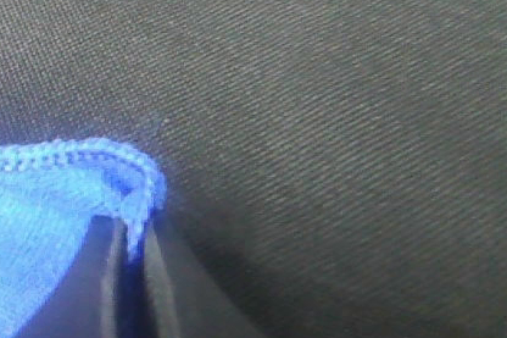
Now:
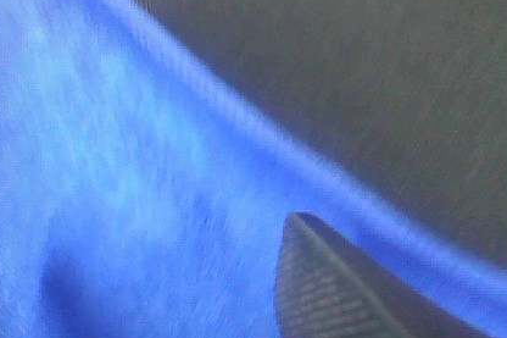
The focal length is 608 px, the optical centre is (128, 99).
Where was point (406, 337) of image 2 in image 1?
on the gripper
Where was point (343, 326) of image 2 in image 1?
on the gripper
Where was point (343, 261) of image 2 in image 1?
on the gripper
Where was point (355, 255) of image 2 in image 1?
on the gripper
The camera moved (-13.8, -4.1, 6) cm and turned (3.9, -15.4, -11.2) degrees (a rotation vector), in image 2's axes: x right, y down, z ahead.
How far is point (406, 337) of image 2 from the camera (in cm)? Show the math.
Same point in image 1: it moves with the camera, so can't triangulate
Depth by eye: about 7.6 cm
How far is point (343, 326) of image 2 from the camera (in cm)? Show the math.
Same point in image 1: it moves with the camera, so can't triangulate
Depth by eye: about 9.1 cm
